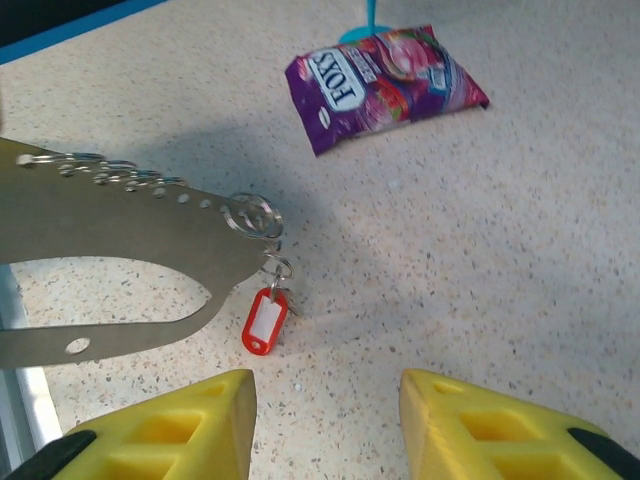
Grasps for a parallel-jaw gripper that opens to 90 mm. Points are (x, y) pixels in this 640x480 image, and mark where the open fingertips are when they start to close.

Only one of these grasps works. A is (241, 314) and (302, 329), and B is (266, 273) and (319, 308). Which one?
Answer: A

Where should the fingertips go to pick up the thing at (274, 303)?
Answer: [[243, 309], [303, 331]]

